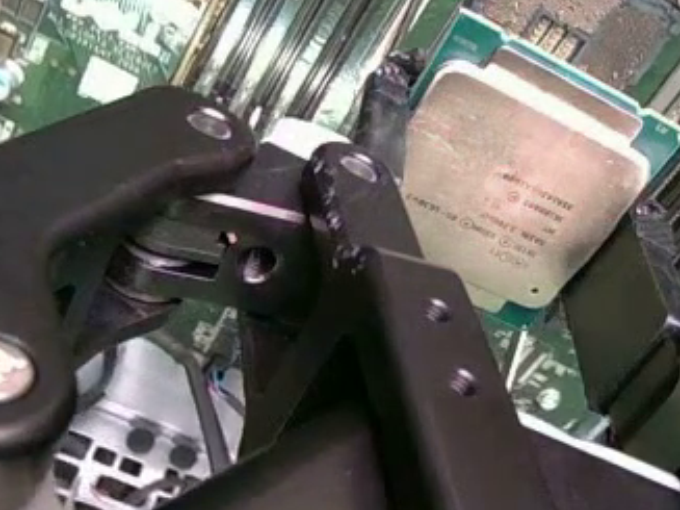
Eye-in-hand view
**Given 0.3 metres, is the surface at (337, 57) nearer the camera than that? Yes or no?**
Yes

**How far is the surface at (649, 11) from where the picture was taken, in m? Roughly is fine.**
I'd say 0.20 metres.

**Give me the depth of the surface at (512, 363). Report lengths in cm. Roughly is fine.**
Depth: 27 centimetres.

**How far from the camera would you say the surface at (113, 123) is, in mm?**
99 millimetres, roughly.

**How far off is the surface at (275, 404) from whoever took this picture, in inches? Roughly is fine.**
The depth is 4 inches.

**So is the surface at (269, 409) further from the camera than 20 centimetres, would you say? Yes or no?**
No

